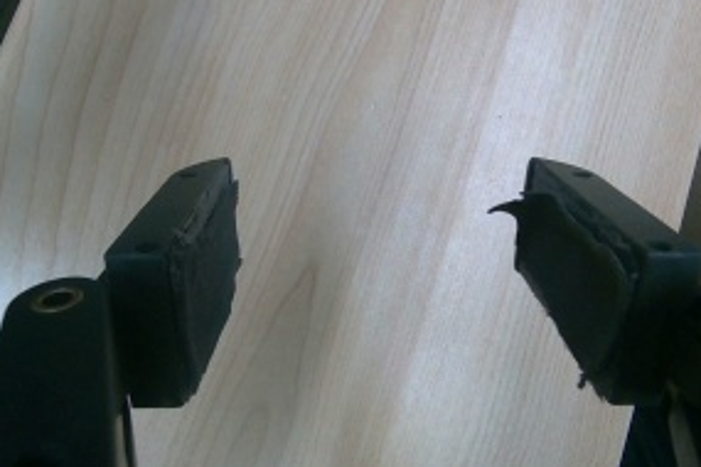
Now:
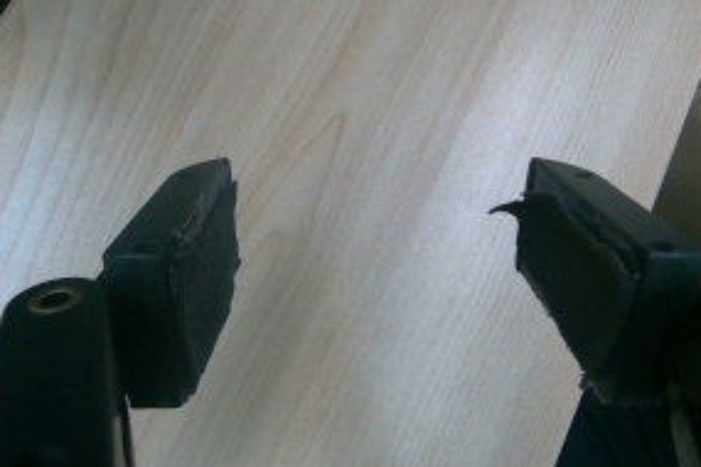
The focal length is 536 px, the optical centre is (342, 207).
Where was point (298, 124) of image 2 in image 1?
[267, 284]
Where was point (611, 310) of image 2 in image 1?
on the gripper
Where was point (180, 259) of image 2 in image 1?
on the gripper
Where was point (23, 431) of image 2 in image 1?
on the gripper
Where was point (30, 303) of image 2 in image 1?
on the gripper
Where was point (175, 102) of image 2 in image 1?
hidden
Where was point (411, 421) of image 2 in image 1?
out of view
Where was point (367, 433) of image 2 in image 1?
out of view
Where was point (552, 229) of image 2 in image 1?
on the gripper
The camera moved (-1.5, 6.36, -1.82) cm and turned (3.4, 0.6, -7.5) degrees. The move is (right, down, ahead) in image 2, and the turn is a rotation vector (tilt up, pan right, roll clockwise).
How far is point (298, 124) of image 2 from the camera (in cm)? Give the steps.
In image 1: (267, 284)
Lens distortion: small
Without the rotation = (267, 284) rotated by (-3.4, -0.6, 7.5) degrees = (249, 306)
Parallax in y = 306 - 124 = 182 px
Pixels from centre = 306 - 207 = 99 px
Depth = (focal length · move down - pixels from centre · move ahead) / parallax = (536 · 6.36 - 99 · (-1.82)) / 182 = (3408.96 - (-180.18)) / 182 = 3589.14 / 182 = 19.7 cm
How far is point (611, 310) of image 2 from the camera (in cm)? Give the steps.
In image 1: it moves with the camera, so can't triangulate
Depth by eye ≈ 7.7 cm
